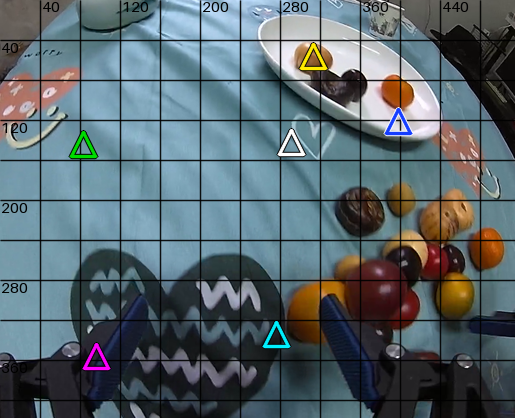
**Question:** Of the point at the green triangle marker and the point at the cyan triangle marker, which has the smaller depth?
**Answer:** point at the cyan triangle marker

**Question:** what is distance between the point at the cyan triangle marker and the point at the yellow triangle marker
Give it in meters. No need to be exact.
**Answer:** 0.28

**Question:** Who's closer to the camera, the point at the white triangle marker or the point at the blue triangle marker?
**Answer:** point at the white triangle marker

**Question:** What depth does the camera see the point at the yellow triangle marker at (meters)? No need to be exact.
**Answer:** 0.26

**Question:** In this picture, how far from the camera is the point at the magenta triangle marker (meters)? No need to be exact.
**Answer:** 0.06

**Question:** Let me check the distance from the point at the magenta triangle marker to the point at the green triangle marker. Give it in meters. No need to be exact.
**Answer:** 0.19

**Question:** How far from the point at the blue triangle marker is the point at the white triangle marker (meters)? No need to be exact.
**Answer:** 0.16

